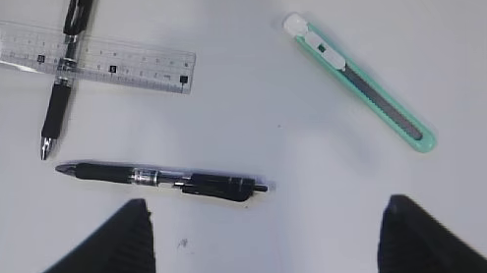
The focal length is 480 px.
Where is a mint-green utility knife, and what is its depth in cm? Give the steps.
Location: (308, 35)
Opposite edges: (287, 17), (432, 148)
Size in the image = √((432 − 287)² + (148 − 17)²) = 195 px
True size ≈ 12.9 cm
Depth = focal length × true size ÷ size in the image = 480 × 12.9 ÷ 195 = 31.8 cm
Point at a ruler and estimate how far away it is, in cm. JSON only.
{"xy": [2, 44], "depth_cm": 35.7}
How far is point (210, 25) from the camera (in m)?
0.344
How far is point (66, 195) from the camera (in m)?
0.341
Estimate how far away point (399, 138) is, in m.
0.322
